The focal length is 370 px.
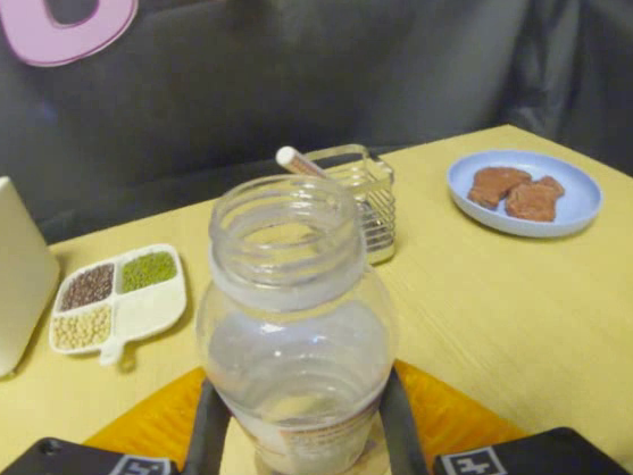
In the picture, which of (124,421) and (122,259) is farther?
(122,259)

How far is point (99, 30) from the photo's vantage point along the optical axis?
0.41 m

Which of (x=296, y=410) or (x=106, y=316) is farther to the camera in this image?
(x=106, y=316)

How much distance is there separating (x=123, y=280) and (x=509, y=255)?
1.284 feet

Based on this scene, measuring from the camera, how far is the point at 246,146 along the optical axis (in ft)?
1.95

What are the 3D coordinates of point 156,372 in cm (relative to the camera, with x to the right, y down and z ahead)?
(-12.5, 12.3, 25.7)

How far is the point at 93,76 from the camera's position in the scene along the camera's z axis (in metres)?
0.45

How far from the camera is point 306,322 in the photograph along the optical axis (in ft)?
0.30

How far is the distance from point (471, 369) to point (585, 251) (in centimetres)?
22.9

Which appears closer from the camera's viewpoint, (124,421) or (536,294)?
(124,421)

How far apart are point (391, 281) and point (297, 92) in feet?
1.35

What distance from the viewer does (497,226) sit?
14.56 inches

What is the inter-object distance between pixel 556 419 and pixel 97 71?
28.12 inches

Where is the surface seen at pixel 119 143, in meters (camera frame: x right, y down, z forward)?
(-0.315, -0.170, 0.521)

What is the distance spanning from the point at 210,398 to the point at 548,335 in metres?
0.27

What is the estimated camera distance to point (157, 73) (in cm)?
48.2

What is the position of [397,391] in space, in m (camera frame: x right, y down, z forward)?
(0.028, 0.061, 0.116)

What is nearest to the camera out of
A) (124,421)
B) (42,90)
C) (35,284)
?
(124,421)

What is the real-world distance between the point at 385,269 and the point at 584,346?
20.4cm

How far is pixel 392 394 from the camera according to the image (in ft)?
0.38

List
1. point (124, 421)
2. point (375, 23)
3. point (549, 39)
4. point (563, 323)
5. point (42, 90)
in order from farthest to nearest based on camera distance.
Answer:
point (549, 39) → point (375, 23) → point (42, 90) → point (563, 323) → point (124, 421)

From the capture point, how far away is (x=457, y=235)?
0.38 meters

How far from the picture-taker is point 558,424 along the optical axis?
186 millimetres
